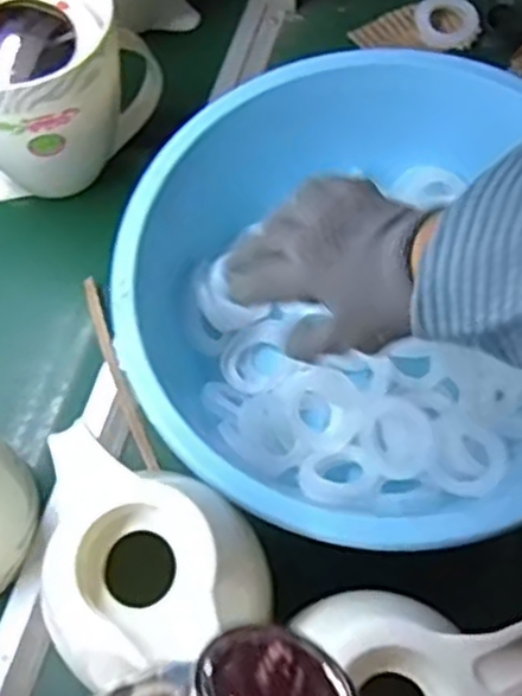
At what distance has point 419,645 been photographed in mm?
436

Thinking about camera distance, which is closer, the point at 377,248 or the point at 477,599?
the point at 377,248

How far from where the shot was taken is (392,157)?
27.69 inches

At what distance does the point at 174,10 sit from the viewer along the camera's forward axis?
849mm

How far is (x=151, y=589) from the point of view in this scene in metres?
0.469

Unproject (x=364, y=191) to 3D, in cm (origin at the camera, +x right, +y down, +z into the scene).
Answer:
(6.1, -9.2, 48.5)

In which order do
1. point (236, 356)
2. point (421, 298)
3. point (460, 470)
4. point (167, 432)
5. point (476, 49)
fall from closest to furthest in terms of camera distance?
point (421, 298) < point (167, 432) < point (460, 470) < point (236, 356) < point (476, 49)

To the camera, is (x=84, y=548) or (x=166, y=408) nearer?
(x=84, y=548)

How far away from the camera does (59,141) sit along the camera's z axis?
0.654 meters

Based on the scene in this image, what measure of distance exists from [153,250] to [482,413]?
0.270m

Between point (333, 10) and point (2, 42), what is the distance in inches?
14.22

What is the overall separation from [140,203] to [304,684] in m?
0.406

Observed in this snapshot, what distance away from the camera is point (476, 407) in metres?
0.625

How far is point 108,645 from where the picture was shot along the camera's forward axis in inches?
17.44

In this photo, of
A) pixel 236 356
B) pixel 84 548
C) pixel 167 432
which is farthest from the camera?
pixel 236 356

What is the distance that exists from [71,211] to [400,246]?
482 millimetres

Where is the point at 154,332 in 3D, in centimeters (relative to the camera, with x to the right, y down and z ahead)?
(-7.6, -1.1, 59.6)

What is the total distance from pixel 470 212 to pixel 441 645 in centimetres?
21.9

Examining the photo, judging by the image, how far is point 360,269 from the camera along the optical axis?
0.437 meters

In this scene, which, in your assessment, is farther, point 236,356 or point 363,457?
point 236,356

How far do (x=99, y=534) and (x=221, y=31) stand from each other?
1.906ft

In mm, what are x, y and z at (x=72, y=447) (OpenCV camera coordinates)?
(-112, 59, 497)

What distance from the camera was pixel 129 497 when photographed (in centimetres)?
46.8
